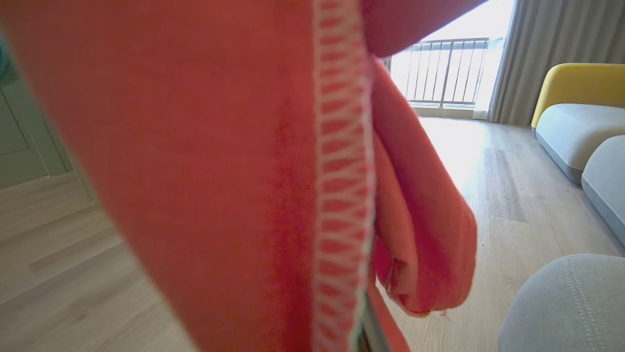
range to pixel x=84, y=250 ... 94 cm
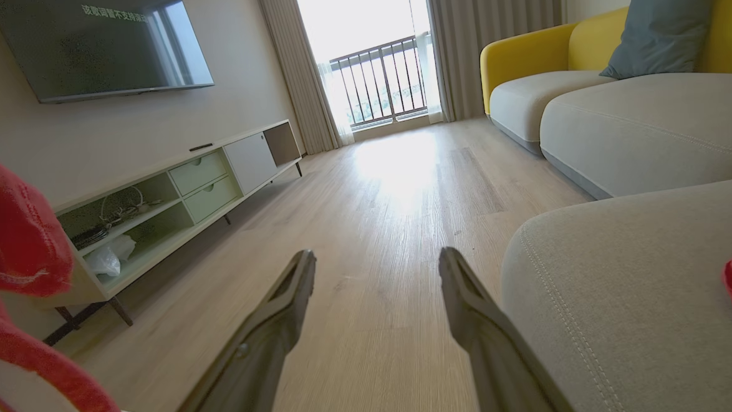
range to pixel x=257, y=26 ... 309 cm
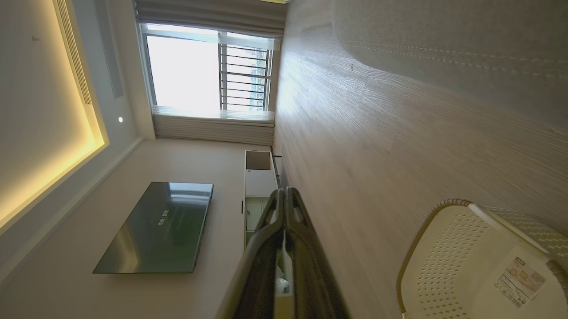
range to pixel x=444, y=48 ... 18 cm
